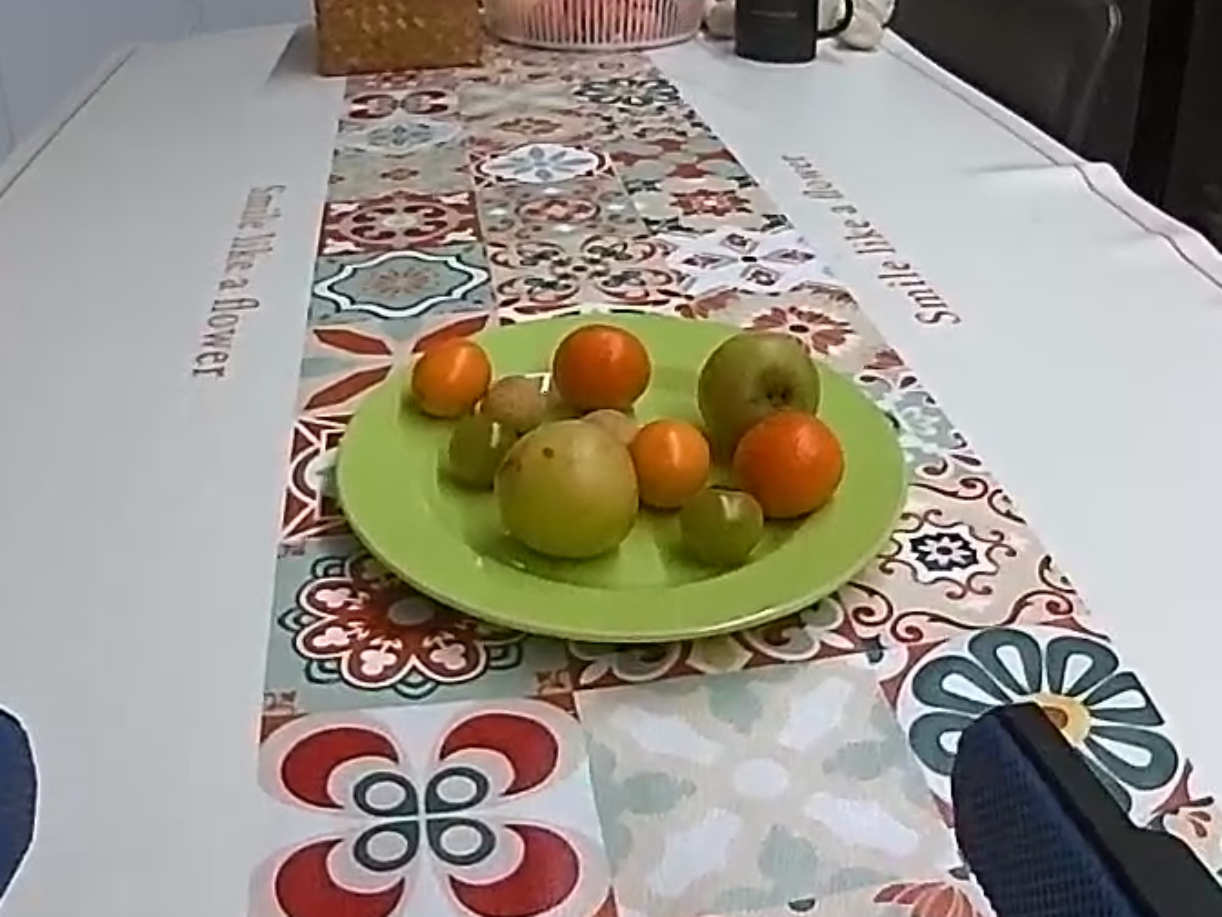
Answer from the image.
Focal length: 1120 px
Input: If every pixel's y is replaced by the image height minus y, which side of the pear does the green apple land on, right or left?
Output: right
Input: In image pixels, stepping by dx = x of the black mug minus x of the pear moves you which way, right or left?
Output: right
